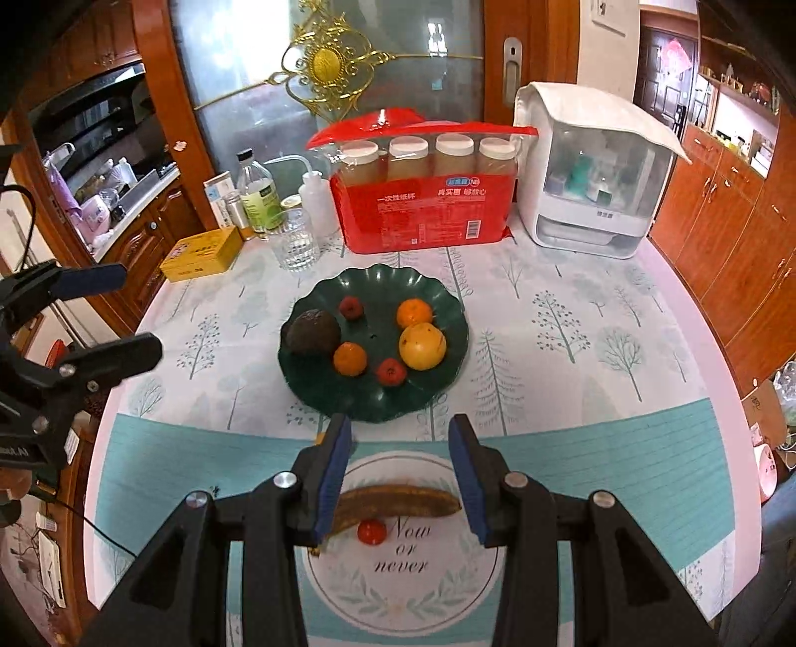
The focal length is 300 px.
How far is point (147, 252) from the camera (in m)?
1.088
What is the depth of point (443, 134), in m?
0.354
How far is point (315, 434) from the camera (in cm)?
32.7
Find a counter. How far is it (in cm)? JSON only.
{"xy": [596, 448], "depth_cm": 28.6}
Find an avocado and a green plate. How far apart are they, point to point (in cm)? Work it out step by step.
Avocado: pixel (314, 331), depth ≈ 34.8 cm
Green plate: pixel (299, 382), depth ≈ 34.5 cm
Gap across the image ≈ 6.3 cm
Depth gap = 34.8 − 34.5 = 0.3 cm
Straight-line distance = √(gap across the image² + depth gap²) = √(6.3² + 0.3²) = 6.3 cm
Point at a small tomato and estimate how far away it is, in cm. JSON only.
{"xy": [372, 531], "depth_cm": 24.3}
